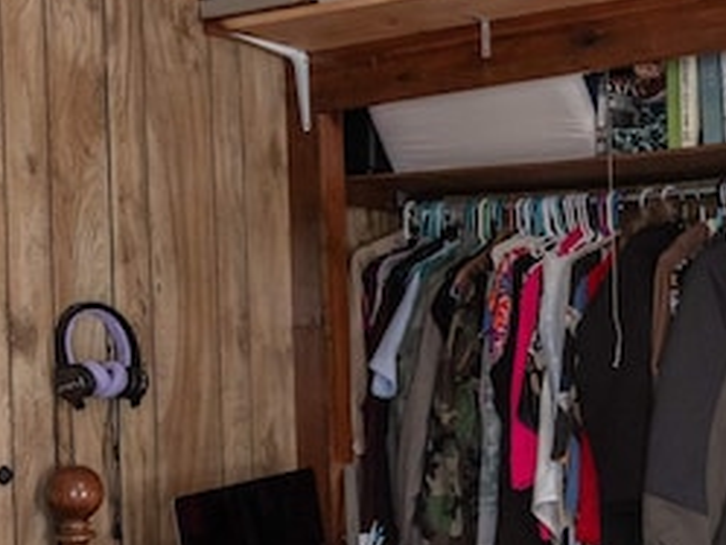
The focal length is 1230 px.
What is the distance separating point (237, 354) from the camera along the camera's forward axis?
9.91ft

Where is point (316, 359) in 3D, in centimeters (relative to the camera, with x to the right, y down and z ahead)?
(-12, 22, 316)

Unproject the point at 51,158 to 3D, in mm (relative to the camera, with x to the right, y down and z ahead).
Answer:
(-626, -227, 2605)

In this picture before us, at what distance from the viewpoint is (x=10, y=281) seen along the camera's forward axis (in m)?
2.49

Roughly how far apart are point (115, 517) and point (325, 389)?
672 millimetres

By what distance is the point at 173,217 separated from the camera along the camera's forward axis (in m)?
2.88

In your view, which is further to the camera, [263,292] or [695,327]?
[263,292]

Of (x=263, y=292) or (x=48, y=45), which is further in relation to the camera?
(x=263, y=292)

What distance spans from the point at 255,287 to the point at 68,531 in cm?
90

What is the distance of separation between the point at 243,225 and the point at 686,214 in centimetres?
110

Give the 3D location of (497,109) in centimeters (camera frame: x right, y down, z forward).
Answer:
(32, -38, 289)

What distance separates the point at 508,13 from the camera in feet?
9.00

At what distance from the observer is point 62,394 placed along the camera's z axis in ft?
8.33

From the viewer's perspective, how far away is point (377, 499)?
3.16m

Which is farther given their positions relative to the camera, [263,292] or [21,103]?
[263,292]

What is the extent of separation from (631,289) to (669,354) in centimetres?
20

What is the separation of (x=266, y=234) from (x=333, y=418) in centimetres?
49

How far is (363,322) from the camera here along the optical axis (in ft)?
10.7

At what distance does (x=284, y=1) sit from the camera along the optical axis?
286 cm

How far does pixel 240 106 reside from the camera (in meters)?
3.08

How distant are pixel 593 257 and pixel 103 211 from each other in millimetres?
1113
